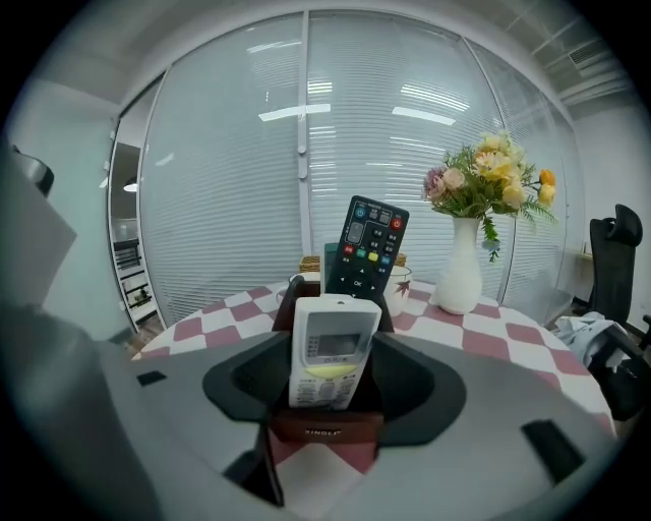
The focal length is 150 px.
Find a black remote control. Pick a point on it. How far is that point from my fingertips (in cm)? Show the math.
Where the fingertips would meet: pixel (318, 331), depth ≈ 10.7 cm
Black remote control: pixel (373, 227), depth ≈ 11.7 cm
Forward = object depth − fingertip depth = 11.7 − 10.7 = 1.0 cm
Right of the fingertips ≈ 4.3 cm
Down from the fingertips ≈ -7.8 cm
Straight-line distance = √(forward² + right² + down²) = √(1.0² + 4.3² + (-7.8)²) = 9.0 cm
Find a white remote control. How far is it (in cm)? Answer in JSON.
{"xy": [336, 328], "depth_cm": 8.3}
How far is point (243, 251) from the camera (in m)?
0.593
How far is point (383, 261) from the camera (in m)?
0.120
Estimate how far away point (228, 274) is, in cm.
61.7
